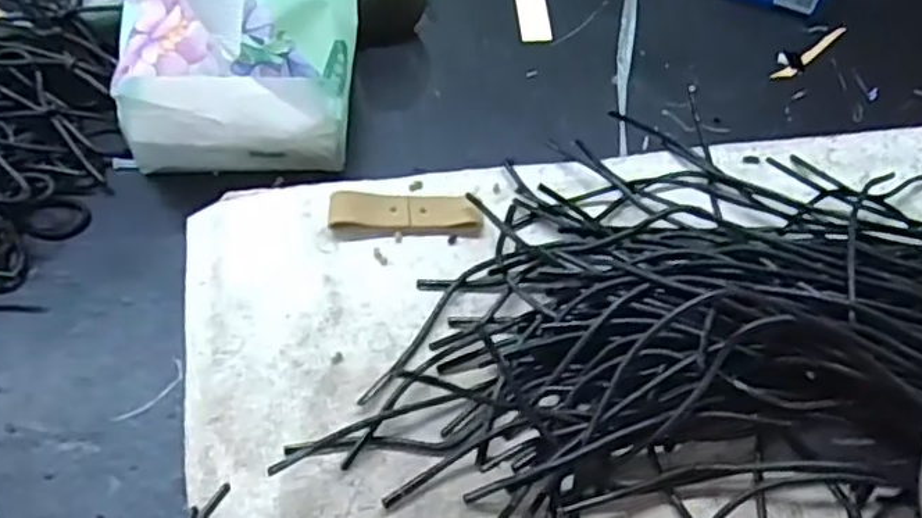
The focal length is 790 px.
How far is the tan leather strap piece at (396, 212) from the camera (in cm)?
32.0
